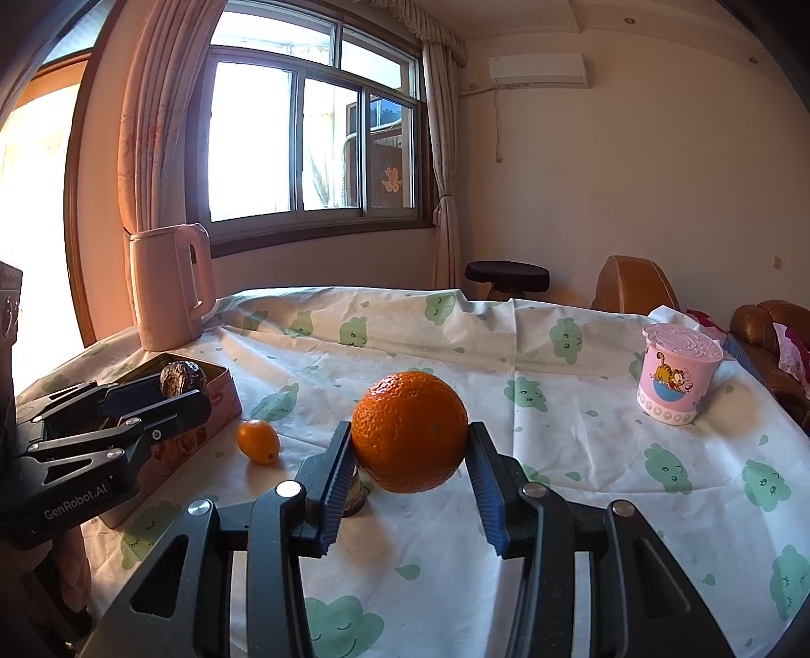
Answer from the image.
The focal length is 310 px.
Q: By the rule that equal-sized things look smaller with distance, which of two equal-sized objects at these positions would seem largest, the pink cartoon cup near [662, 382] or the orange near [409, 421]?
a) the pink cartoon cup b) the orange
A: b
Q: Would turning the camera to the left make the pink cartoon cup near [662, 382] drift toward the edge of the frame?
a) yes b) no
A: a
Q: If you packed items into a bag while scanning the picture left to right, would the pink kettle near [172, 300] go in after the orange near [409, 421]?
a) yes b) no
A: b
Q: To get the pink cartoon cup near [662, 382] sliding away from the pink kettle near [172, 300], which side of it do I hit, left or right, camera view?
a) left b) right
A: a
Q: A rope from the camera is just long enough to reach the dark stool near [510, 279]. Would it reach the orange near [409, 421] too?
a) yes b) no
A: a
